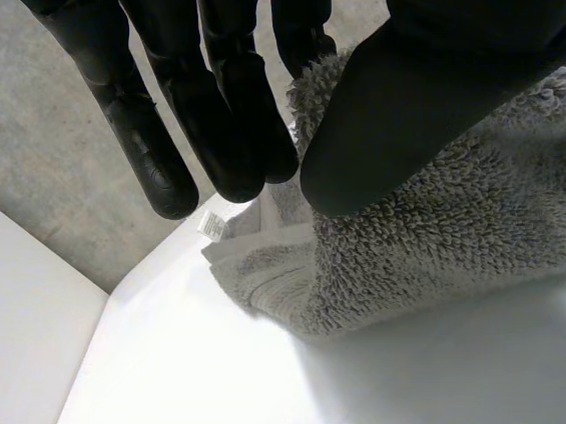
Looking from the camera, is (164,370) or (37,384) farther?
(37,384)

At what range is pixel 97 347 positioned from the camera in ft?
1.664

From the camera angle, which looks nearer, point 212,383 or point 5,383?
point 212,383

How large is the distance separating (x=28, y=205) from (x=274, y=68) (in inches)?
17.94

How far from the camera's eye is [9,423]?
0.388m

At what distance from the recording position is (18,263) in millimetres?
559

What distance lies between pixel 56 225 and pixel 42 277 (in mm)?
104

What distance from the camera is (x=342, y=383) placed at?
0.612ft

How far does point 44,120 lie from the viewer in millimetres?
597

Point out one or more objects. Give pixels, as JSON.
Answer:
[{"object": "small white label", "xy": [211, 225]}]

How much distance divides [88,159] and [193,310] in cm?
38.2

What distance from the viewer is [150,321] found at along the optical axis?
43.5 centimetres

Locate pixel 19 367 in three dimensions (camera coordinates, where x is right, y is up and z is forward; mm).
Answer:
(-294, -174, 439)

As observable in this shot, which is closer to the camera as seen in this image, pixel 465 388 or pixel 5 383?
pixel 465 388

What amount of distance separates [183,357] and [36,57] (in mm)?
509

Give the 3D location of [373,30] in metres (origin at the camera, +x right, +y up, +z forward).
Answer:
(0.152, 0.307, 0.656)

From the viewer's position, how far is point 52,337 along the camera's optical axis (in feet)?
1.669

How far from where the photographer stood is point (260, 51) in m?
0.629
